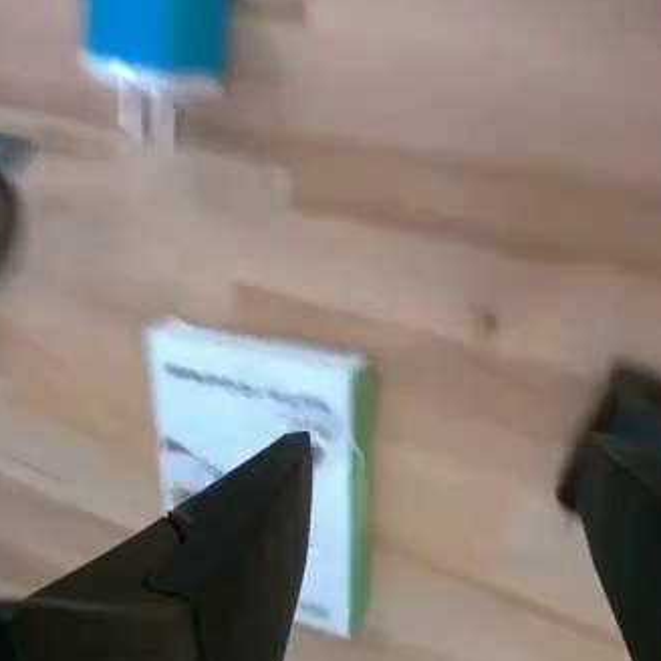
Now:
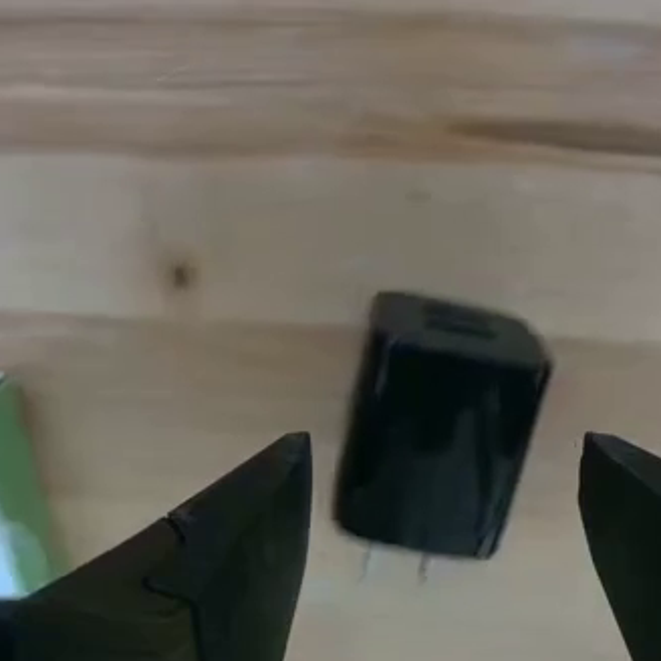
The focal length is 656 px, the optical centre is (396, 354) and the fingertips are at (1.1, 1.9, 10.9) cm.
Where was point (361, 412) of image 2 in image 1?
[591, 440]
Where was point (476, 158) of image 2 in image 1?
out of view
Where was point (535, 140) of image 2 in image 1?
out of view
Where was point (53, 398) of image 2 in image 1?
[398, 379]
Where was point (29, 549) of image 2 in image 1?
[359, 464]
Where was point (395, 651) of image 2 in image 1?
[567, 590]
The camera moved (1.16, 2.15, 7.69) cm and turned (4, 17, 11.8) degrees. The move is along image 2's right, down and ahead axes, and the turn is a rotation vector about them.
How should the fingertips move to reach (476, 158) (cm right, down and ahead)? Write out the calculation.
Match in image 1: out of view, so can't triangulate
Estimated depth ≈ 12.3 cm
Right of the camera = (x - centre x) * depth / focal length = (476 - 396) * 12.3 / 656 = 1.5 cm
Down from the camera = (y - centre y) * depth / focal length = (158 - 354) * 12.3 / 656 = -3.7 cm
From the fingertips = (right, down, depth) - fingertips = (1.5, -3.7, 12.3) - (1.1, 1.9, 10.9) = (0.4, -5.6, 1.4) cm
Between the fingers? no
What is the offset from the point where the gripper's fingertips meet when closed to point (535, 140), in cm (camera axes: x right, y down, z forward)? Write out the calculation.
Match in image 1: out of view, so can't triangulate
Estimated depth ≈ 12.2 cm
Right of the camera = (x - centre x) * depth / focal length = (535 - 396) * 12.2 / 656 = 2.6 cm
Down from the camera = (y - centre y) * depth / focal length = (140 - 354) * 12.2 / 656 = -4.0 cm
From the fingertips = (right, down, depth) - fingertips = (2.6, -4.0, 12.2) - (1.1, 1.9, 10.9) = (1.5, -5.9, 1.3) cm
Between the fingers? no
